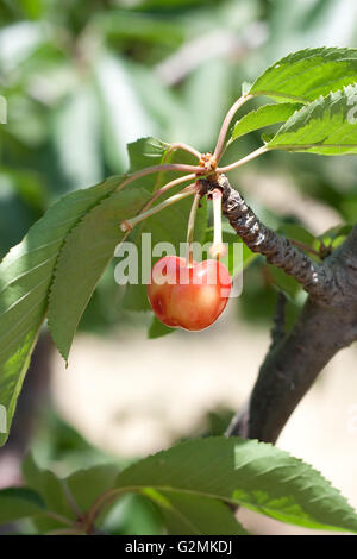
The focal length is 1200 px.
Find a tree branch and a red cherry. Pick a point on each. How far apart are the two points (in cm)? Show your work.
Tree branch: at (274, 244), depth ≈ 32.8 cm
Red cherry: at (188, 291), depth ≈ 31.5 cm
Gap in the image plane ≈ 2.7 cm
Depth gap = 32.8 − 31.5 = 1.3 cm
Distance = √(gap in the image plane² + depth gap²) = √(2.7² + 1.3²) = 3.0 cm
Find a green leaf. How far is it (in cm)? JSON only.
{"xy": [87, 262], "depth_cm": 32.7}
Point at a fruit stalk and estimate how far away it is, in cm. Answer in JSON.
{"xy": [192, 228], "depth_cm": 32.3}
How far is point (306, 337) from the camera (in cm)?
36.1
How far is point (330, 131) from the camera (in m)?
0.315
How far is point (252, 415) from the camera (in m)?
0.378
